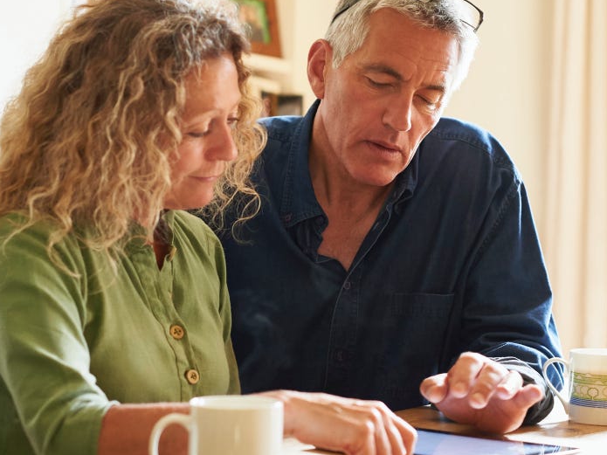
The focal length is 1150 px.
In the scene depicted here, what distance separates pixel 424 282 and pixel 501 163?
0.88 ft

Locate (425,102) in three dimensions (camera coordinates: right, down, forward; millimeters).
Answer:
(193, -197, 1801)

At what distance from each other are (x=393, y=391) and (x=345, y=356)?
0.10 meters

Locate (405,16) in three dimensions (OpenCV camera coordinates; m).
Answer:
(0.16, -0.33, 1.77)

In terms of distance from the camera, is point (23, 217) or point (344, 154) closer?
point (23, 217)

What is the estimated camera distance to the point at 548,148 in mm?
3647

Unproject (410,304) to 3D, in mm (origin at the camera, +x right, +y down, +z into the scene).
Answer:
(172, 123, 1839)

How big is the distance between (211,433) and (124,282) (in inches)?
15.6

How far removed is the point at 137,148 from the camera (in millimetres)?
1347

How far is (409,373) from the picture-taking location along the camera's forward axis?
1847 millimetres

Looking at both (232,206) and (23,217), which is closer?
(23,217)

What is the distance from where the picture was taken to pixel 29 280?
3.94ft

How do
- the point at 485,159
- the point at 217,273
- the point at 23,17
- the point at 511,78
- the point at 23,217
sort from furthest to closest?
the point at 511,78 → the point at 23,17 → the point at 485,159 → the point at 217,273 → the point at 23,217

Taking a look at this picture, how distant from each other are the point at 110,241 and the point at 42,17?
1.87 meters

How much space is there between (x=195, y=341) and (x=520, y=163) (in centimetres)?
251

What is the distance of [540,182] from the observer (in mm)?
3738

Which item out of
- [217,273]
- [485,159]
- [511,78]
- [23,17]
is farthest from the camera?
[511,78]

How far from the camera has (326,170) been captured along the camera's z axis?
1.95m

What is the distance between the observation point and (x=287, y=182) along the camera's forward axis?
1909 mm

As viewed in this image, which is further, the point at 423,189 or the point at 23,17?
the point at 23,17

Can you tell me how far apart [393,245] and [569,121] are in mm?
1901

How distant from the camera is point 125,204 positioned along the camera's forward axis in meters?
1.34

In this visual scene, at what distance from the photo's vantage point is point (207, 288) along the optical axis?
5.13 ft
